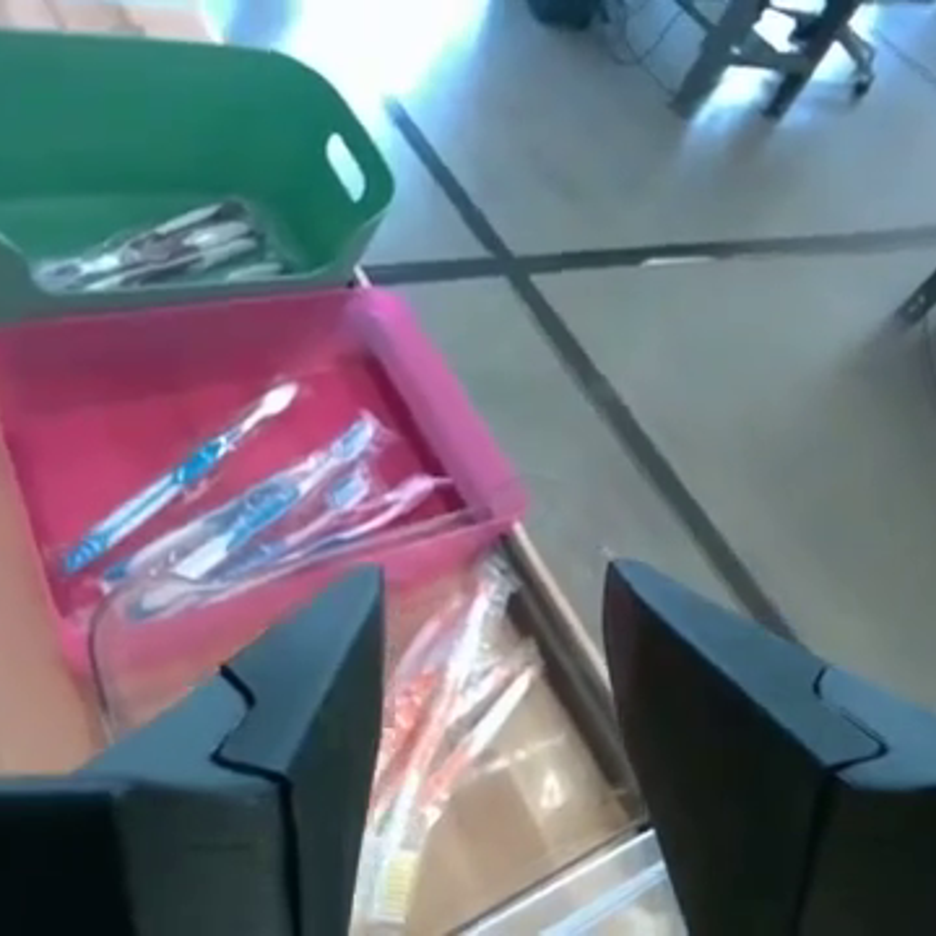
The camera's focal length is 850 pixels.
gripper lateral delta to the pink bin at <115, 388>: left 19.9 centimeters
end effector lateral offset to the toothbrush at <157, 495>: left 16.3 centimeters
the toothbrush at <157, 495> camera depth: 46.6 centimeters
the pink bin depth along approach from the jaw tips: 38.7 centimeters
